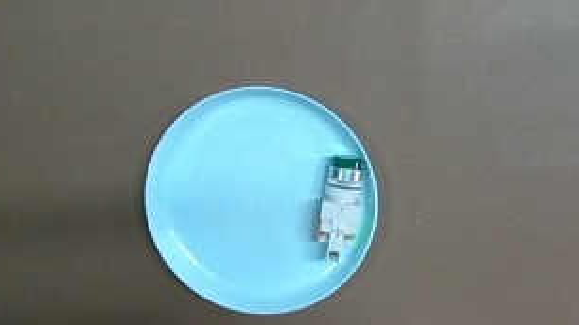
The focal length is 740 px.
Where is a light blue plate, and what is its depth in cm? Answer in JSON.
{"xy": [239, 169], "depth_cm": 59.1}
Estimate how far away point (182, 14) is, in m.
0.568
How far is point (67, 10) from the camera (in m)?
0.566
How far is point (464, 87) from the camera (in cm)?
58.3
